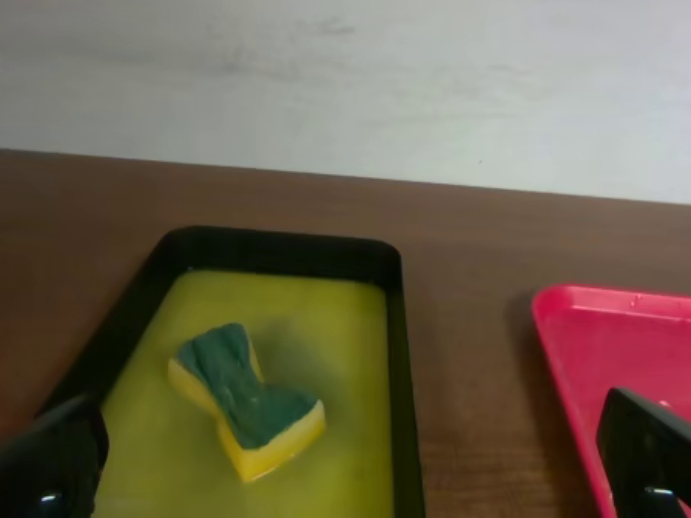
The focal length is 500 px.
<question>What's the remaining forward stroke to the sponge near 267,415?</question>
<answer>0.125 meters</answer>
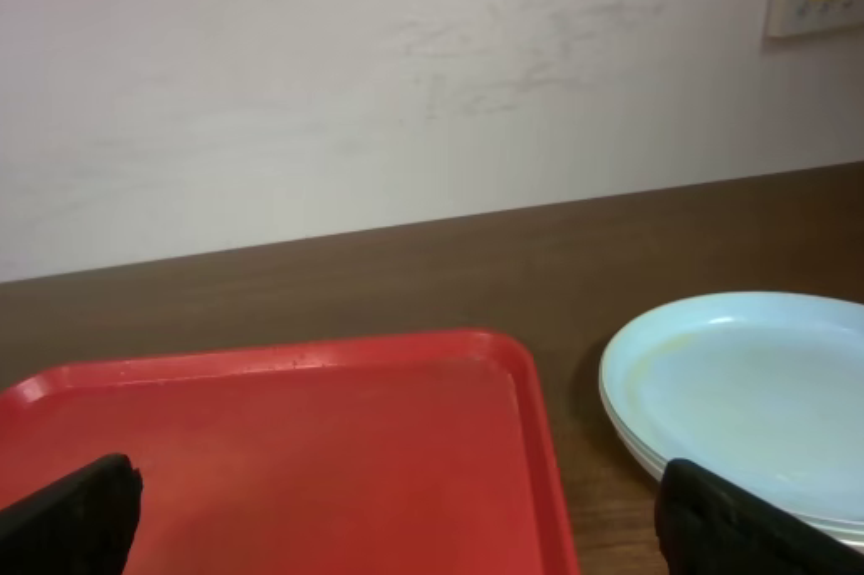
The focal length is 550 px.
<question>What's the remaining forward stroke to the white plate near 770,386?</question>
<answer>0.194 meters</answer>
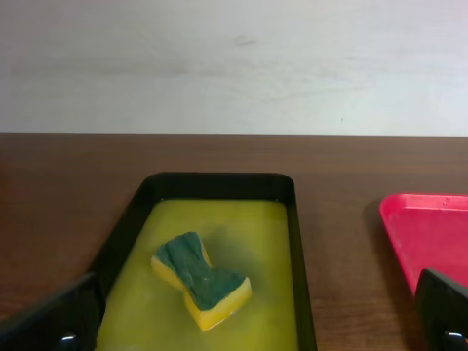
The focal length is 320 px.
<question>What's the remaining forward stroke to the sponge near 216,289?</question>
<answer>0.124 meters</answer>
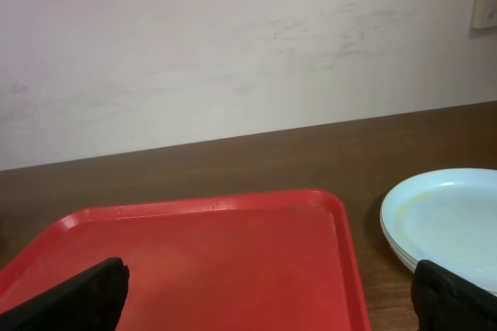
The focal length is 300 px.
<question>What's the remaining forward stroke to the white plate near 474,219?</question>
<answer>0.195 meters</answer>
